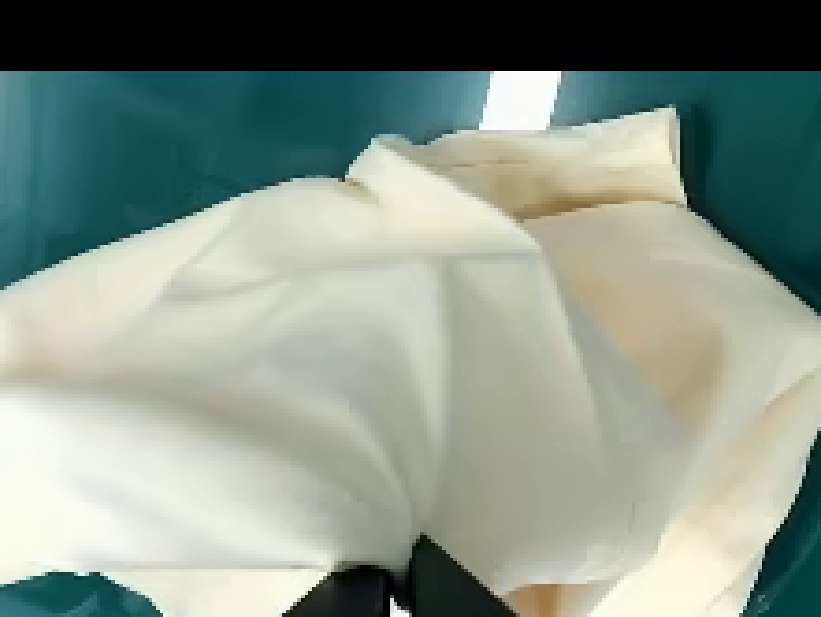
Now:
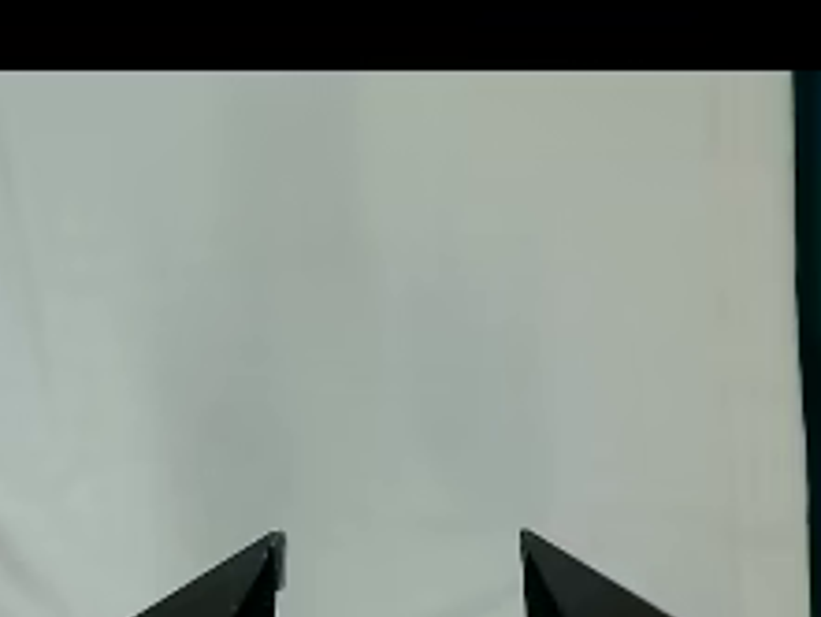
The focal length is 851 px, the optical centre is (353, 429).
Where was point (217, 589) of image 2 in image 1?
on the gripper
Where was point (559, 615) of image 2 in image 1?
on the gripper
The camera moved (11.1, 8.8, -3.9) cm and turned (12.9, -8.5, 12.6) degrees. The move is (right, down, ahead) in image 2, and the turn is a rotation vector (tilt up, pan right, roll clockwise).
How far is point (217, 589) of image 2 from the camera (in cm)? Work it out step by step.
In image 1: it moves with the camera, so can't triangulate
Depth ≈ 13.7 cm
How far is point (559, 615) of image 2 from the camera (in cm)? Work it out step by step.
In image 1: it moves with the camera, so can't triangulate
Depth ≈ 15.1 cm
